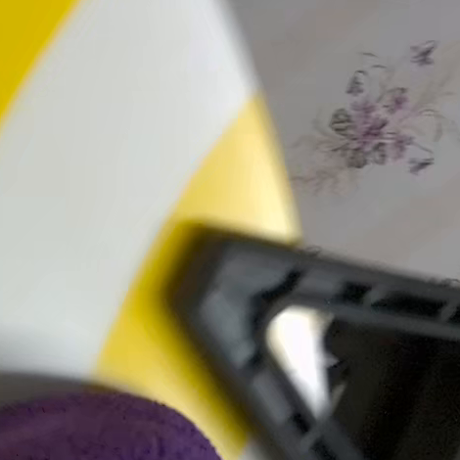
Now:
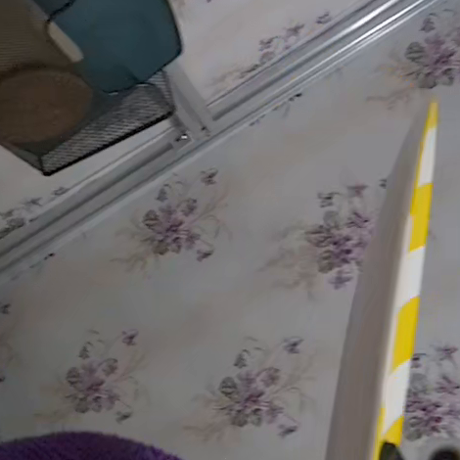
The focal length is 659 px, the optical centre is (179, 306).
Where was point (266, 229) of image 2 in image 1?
out of view
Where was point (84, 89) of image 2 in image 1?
out of view
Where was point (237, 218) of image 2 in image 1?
out of view
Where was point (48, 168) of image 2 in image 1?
out of view
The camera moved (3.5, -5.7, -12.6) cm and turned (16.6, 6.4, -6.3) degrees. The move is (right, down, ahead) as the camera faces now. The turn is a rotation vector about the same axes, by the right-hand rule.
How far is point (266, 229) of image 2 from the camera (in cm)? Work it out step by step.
Match in image 1: out of view, so can't triangulate
Depth by eye ≈ 85.0 cm
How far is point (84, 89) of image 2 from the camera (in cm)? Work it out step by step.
Match in image 1: out of view, so can't triangulate
Depth by eye ≈ 56.1 cm
